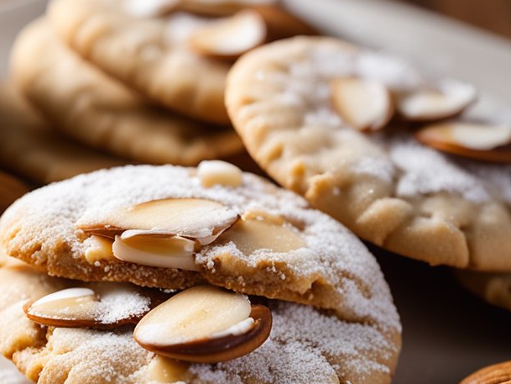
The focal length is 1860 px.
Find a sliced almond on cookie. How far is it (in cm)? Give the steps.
Pixel: (168, 220)
Endpoints: (78, 227), (237, 216)
Apparent size = sqrt((237 - 78)^2 + (227 - 216)^2) = 159 px
Real size ≈ 2.5 cm
Depth = focal length * real size / apparent size = 1860 * 2.5 / 159 = 29.2 cm
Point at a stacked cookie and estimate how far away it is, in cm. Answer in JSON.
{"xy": [190, 305], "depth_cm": 29.0}
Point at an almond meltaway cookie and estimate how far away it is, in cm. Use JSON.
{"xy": [186, 380], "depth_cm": 28.7}
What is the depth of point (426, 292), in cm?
33.9
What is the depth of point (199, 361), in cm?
28.5
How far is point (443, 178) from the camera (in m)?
0.33
